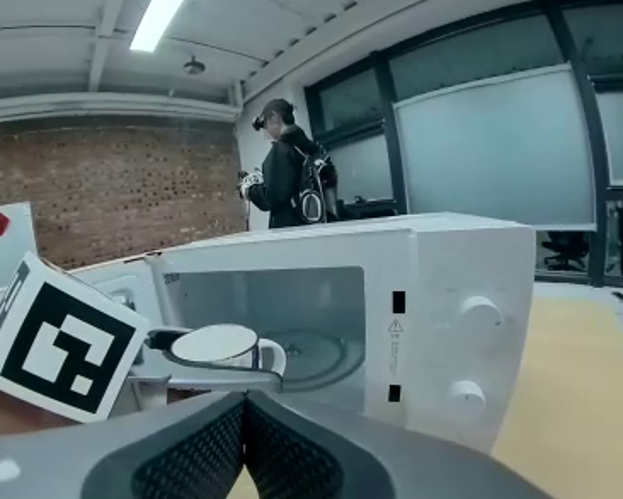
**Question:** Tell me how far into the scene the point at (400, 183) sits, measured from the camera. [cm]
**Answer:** 244.0cm

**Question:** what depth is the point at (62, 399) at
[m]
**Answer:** 0.071m

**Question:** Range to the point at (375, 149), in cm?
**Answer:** 255.6cm

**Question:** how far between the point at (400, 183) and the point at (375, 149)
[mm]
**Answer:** 438mm

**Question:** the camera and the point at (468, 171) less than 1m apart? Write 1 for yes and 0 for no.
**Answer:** 0

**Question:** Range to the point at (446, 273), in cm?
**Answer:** 20.0cm

